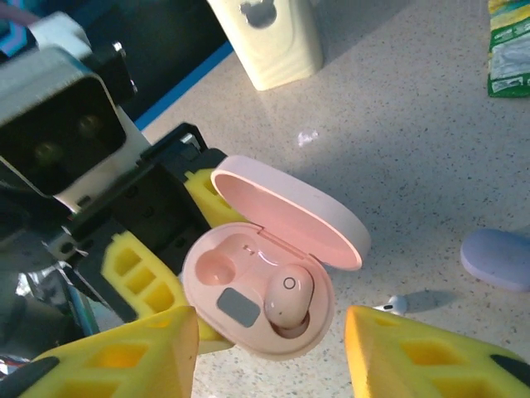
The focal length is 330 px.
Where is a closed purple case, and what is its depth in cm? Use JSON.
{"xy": [497, 259], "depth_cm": 24.8}
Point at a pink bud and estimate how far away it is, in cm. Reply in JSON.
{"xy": [289, 299], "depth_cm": 10.8}
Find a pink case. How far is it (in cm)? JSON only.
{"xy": [257, 303], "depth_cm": 11.3}
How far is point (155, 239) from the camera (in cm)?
17.6
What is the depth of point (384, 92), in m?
0.43
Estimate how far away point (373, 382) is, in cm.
7.1
